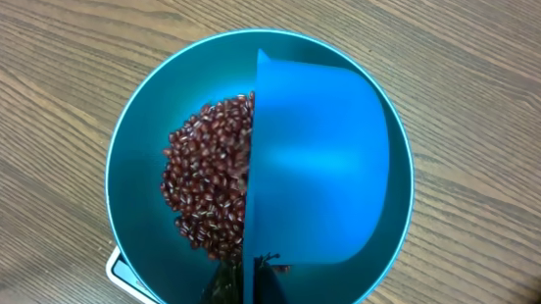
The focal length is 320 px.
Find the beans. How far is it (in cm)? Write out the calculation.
Location: (203, 185)
Edge pixels: (199, 247), (210, 104)
Size in pixels = sqrt((210 - 199)^2 + (247 - 104)^2) = 143 px
Real size ≈ 9.6 cm
Distance from the camera = focal length * real size / size in pixels = 320 * 9.6 / 143 = 21.5 cm
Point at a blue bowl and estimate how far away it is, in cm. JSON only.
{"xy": [127, 172], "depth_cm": 18.5}
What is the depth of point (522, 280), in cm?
25.9
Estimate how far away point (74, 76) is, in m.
0.278
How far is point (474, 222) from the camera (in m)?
0.262
